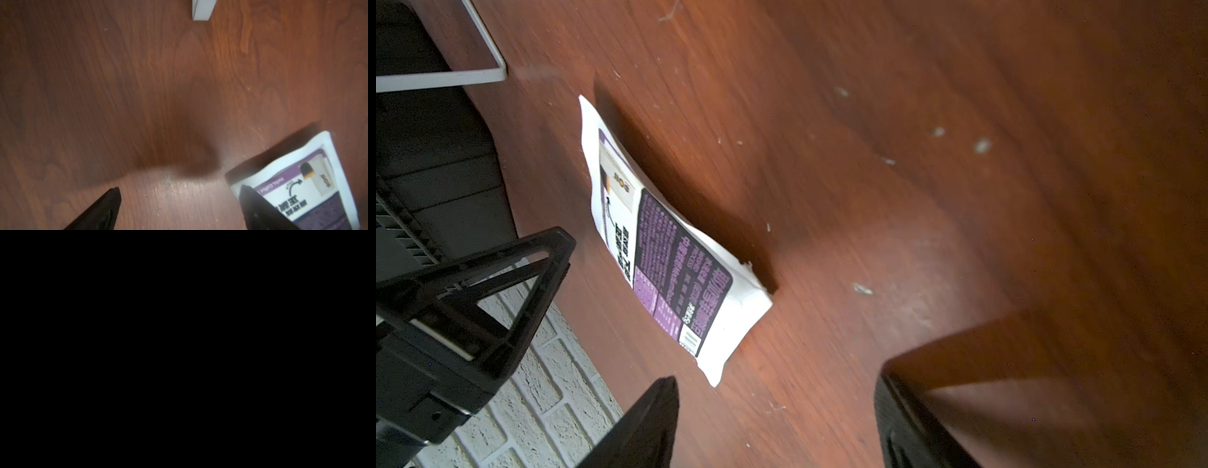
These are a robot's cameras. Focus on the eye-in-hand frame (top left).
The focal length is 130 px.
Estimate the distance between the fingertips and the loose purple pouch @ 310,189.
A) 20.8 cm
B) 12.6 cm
B
